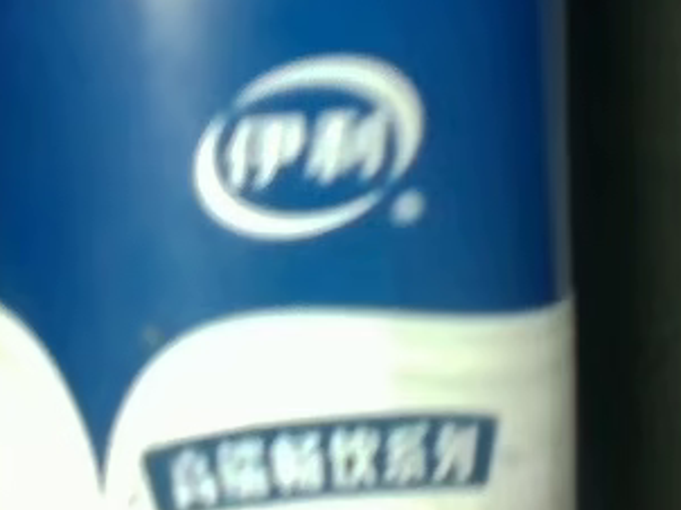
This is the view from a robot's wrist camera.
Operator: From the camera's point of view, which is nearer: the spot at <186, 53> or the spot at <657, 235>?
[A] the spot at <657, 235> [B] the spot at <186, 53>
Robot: B
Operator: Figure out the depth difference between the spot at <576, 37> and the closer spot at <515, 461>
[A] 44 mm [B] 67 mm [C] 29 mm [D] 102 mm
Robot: C
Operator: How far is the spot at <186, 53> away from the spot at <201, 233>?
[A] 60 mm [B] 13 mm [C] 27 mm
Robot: B
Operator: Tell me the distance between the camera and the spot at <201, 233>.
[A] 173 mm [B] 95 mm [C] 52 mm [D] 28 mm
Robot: B
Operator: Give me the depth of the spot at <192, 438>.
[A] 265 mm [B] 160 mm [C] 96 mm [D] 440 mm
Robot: C
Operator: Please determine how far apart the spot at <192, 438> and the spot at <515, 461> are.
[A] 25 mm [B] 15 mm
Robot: A
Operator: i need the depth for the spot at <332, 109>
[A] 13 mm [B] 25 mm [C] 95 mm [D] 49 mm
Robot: C
